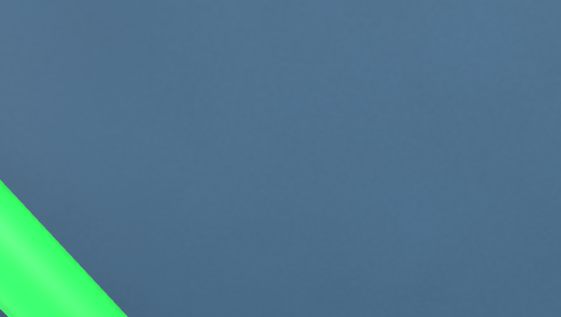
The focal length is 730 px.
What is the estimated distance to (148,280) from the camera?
10.9 cm

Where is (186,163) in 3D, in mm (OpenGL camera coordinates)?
(-13, -1, -100)

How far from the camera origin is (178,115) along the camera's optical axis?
9.7 centimetres

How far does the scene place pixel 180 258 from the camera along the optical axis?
4.23 inches

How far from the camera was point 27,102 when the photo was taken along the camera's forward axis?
9.5cm

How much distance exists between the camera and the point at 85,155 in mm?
99

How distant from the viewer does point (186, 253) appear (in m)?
0.11

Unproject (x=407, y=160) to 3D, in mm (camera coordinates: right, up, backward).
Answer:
(18, 0, -102)

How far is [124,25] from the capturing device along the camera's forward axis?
91 millimetres

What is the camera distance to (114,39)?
0.302ft

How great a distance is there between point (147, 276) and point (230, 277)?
0.041ft

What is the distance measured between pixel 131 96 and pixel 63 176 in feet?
0.05

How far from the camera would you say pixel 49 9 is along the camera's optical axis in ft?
0.29

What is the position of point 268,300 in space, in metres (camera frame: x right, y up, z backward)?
(-0.002, -0.022, -0.112)
